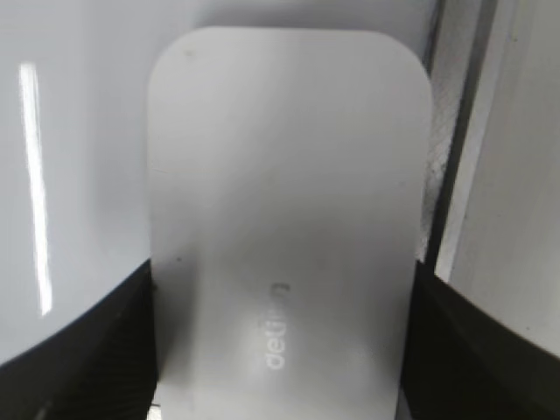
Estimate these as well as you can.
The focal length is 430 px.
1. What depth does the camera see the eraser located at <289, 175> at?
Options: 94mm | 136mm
94mm
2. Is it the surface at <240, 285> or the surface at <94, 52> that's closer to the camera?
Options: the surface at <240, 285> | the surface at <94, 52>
the surface at <240, 285>
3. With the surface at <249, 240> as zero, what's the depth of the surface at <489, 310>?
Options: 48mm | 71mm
48mm
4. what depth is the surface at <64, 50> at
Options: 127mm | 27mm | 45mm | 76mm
127mm
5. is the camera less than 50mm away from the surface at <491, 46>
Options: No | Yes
No
